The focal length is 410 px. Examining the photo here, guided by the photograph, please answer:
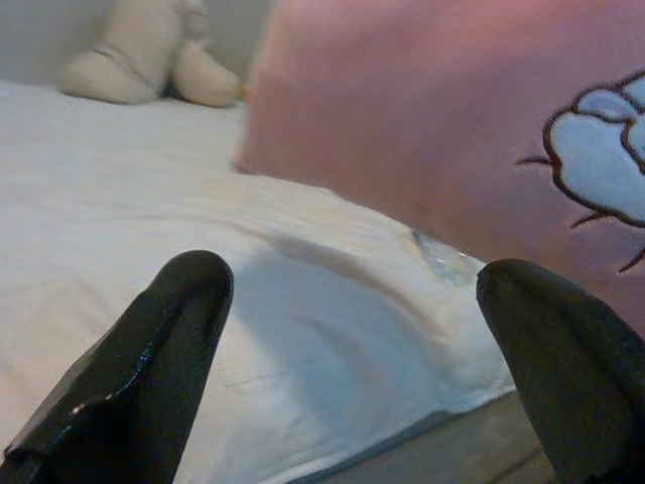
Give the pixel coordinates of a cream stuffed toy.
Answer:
(152, 55)

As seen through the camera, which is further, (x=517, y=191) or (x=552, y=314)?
(x=517, y=191)

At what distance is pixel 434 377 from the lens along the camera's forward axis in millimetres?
434

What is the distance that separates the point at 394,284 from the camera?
53.6cm

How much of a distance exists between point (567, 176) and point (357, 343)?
28.6 cm

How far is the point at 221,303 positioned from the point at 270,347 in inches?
12.12

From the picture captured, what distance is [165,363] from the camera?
6.6 cm

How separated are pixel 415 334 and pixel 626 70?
349 millimetres

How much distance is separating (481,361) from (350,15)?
40.7 cm

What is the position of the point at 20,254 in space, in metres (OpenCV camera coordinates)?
(-0.321, 0.013, 0.431)

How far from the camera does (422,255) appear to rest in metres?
0.626

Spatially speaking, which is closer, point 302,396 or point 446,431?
point 302,396

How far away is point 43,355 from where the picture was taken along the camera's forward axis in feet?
1.067

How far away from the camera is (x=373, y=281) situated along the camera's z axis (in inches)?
20.85

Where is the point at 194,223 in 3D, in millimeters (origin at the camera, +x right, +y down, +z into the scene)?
(-182, -26, 571)

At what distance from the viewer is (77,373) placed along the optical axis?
2.39 inches

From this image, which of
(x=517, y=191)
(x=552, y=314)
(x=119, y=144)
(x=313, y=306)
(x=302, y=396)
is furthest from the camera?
(x=119, y=144)

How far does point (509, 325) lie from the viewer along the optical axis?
9.0 centimetres
